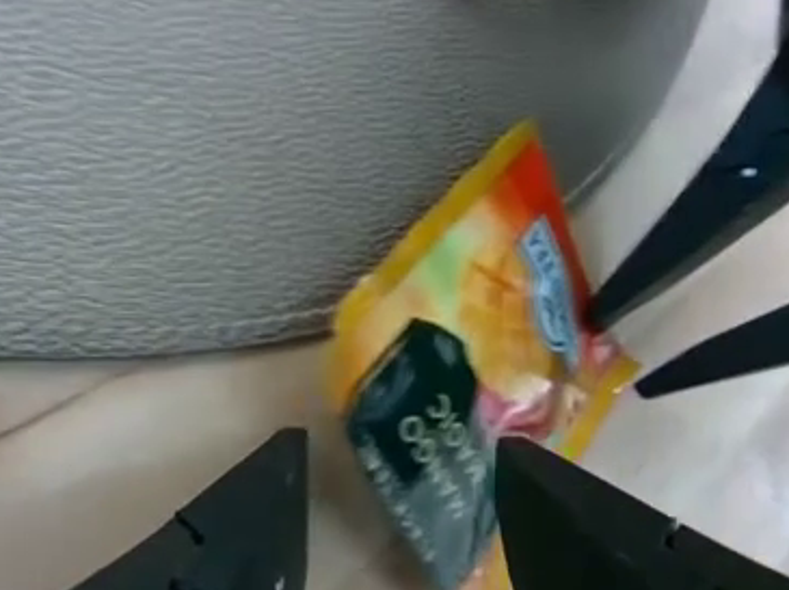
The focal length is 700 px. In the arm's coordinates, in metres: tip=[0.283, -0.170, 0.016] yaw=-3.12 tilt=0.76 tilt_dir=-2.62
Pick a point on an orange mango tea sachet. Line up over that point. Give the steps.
Orange mango tea sachet: pixel (480, 357)
Spot straight below the gripper: (391, 459)
Error right in the picture ≈ 0.022 m
Error up in the picture ≈ 0.016 m
Picture right, in the arm's axes = (cos(yaw), sin(yaw)) = (cos(-3.12), sin(-3.12)) = (-1.000, -0.022)
Picture up, in the arm's axes = (-sin(yaw), cos(yaw)) = (0.022, -1.000)
Move = error right × picture right + error up × picture up = 0.022 × (-1.000, -0.022) + 0.016 × (0.022, -1.000) = (-0.022, -0.016) m
Goal = tip + move = (0.283, -0.170) + (-0.022, -0.016) = (0.261, -0.186) m
Length of the move = √((-0.022)² + (-0.016)²) = 0.027 m
Already lined up (within 0.02 m)? 0.027 ≥ 0.02, so no
